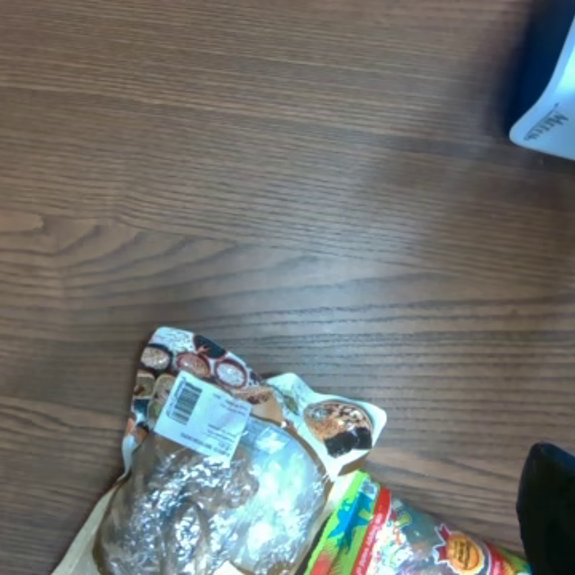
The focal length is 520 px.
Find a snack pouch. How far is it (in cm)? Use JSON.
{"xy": [245, 446], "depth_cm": 30.3}
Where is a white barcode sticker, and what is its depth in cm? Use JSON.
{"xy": [202, 420], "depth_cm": 30.5}
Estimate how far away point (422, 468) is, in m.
0.339
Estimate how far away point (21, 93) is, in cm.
35.9
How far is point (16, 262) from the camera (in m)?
0.348
